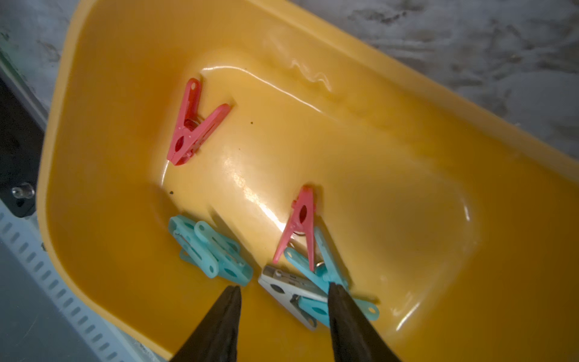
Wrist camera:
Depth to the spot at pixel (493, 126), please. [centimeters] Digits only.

6.7

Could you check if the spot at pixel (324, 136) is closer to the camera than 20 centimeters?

yes

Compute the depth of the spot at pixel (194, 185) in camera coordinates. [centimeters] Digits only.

15.7

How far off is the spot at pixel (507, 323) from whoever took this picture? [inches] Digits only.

4.4

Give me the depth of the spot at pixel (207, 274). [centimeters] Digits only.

13.9

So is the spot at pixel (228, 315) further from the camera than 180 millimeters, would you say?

no

